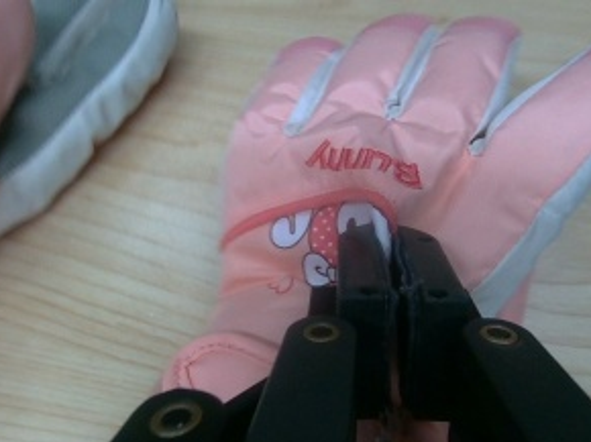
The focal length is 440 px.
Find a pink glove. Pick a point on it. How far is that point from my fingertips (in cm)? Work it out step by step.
Where the fingertips would meet: at (374, 269), depth ≈ 11.2 cm
Pink glove: at (384, 139), depth ≈ 13.5 cm
Forward = object depth - fingertip depth = 13.5 - 11.2 = 2.3 cm
Right of the fingertips ≈ 0.5 cm
Down from the fingertips ≈ -3.8 cm
Total distance = √(forward² + right² + down²) = √(2.3² + 0.5² + (-3.8)²) = 4.5 cm
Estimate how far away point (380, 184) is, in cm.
12.9
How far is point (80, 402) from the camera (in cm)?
13.2
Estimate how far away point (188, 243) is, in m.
0.155
